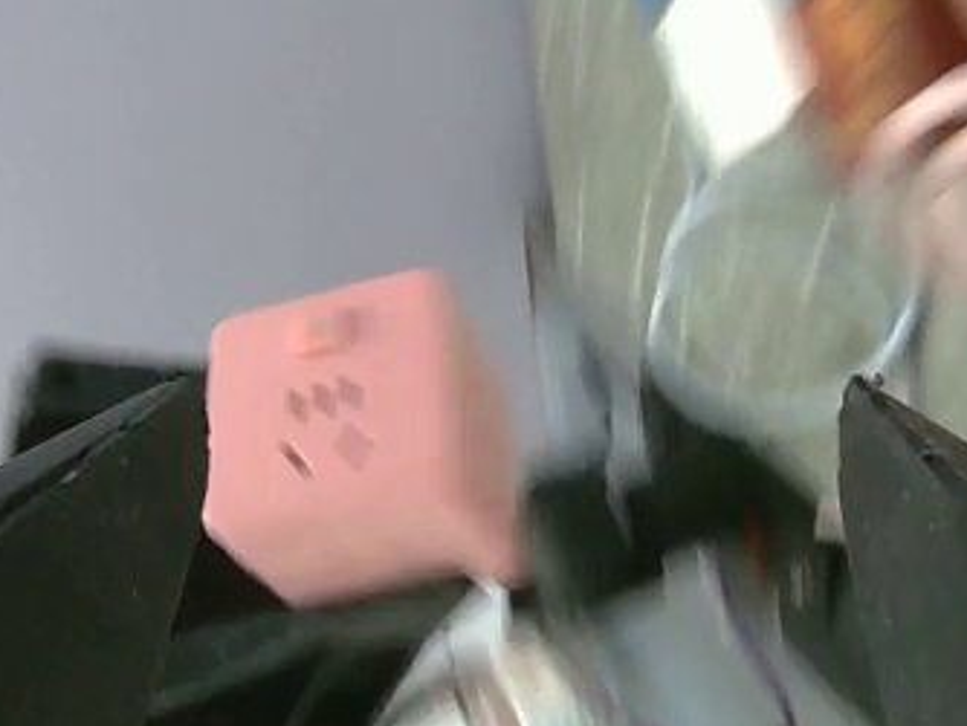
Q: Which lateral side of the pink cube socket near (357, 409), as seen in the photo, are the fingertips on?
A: Right
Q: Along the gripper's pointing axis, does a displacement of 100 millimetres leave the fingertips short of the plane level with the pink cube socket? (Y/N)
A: N
